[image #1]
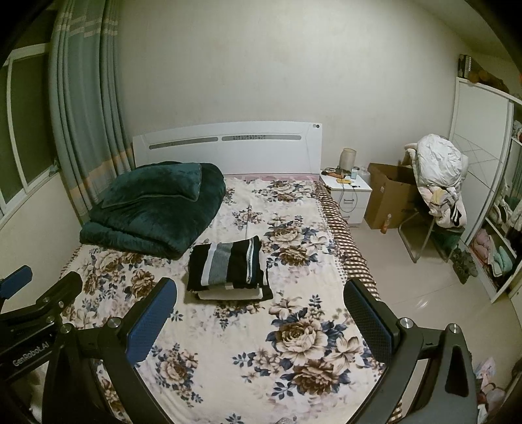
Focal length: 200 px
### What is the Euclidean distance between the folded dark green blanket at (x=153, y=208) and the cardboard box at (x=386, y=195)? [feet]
6.2

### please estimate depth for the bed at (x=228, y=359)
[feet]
1.9

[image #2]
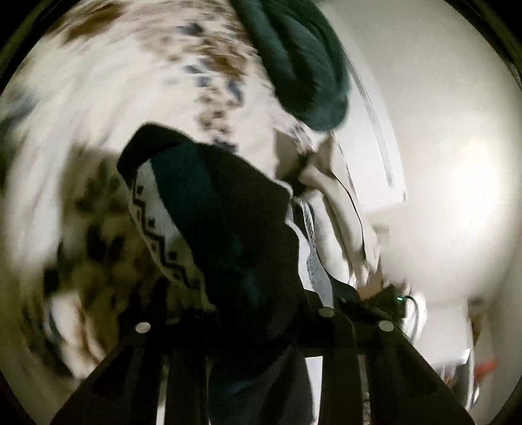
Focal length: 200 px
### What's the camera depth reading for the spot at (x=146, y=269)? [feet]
0.4

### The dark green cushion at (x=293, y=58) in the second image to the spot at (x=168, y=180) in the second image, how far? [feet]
1.9

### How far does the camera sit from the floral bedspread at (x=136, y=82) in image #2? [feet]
0.4

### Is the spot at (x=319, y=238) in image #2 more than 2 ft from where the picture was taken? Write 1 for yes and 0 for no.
0

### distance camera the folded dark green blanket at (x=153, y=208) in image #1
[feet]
3.4

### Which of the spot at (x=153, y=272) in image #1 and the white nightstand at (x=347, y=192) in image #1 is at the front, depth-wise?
spot at (x=153, y=272) in image #1

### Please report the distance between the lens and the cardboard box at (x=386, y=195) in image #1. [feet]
5.2

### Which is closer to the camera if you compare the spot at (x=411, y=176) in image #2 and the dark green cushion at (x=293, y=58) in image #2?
dark green cushion at (x=293, y=58) in image #2

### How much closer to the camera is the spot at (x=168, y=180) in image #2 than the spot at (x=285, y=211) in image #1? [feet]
4.0

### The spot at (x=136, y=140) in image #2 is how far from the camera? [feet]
0.3

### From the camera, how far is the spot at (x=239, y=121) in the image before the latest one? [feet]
5.2

